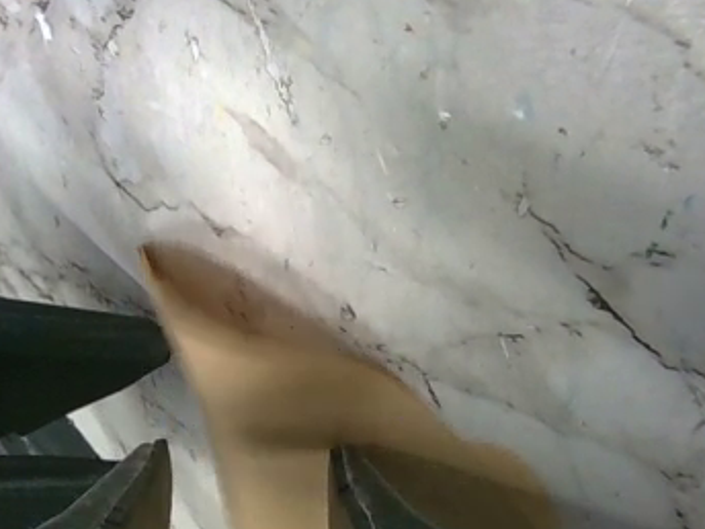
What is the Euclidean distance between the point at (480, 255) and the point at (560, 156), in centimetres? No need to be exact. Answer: 2 centimetres.
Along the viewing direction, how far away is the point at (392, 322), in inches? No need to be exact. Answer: 5 inches.
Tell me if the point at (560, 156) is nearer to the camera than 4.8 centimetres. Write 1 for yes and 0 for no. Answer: 0
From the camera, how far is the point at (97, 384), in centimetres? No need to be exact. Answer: 20 centimetres.
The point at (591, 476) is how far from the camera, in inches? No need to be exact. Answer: 4 inches.
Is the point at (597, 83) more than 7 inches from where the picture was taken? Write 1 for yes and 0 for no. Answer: 0
